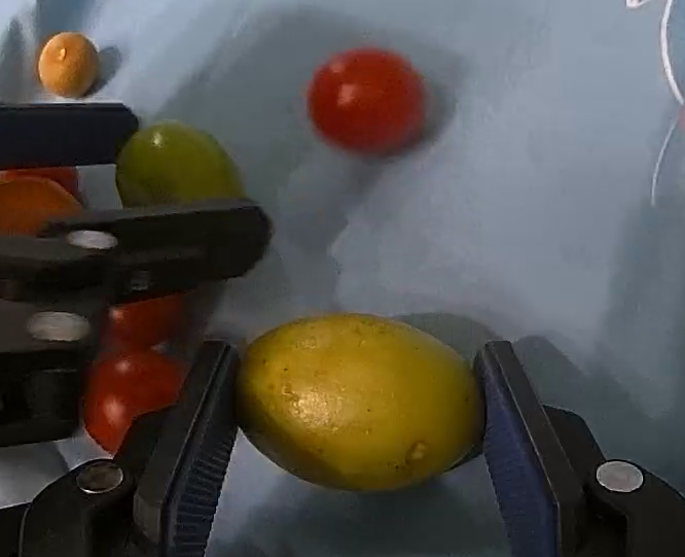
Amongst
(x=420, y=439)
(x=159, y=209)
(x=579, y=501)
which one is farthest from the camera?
(x=159, y=209)

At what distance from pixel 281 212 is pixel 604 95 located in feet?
0.308

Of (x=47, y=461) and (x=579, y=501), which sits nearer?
(x=579, y=501)

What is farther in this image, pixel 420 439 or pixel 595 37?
pixel 595 37

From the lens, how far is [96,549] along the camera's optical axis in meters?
0.068

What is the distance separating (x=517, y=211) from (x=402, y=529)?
0.257 feet

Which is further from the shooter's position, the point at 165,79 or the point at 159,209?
the point at 165,79

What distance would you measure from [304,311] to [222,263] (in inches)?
1.07

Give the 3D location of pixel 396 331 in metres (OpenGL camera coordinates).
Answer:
(0.010, -0.009, -0.113)

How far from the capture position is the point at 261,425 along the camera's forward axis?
11.1cm

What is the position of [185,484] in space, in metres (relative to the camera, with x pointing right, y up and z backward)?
(-0.021, -0.029, -0.082)

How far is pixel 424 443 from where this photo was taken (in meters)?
0.104

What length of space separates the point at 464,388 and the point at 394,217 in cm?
6.2

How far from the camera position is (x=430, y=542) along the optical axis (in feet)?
0.371

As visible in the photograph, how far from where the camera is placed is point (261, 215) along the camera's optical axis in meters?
0.141

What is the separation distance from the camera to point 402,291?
0.149 meters

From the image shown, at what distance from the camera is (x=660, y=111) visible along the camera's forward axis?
14.4 cm

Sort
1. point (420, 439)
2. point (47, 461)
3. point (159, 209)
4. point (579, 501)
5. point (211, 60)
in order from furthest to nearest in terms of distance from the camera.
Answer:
1. point (211, 60)
2. point (47, 461)
3. point (159, 209)
4. point (420, 439)
5. point (579, 501)

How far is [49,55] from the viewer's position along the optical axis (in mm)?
223

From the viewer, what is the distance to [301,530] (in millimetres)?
124

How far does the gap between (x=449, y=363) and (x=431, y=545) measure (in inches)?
1.42

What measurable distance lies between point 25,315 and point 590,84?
0.482 ft

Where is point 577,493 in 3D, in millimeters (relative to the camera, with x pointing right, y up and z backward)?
(30, -29, -75)
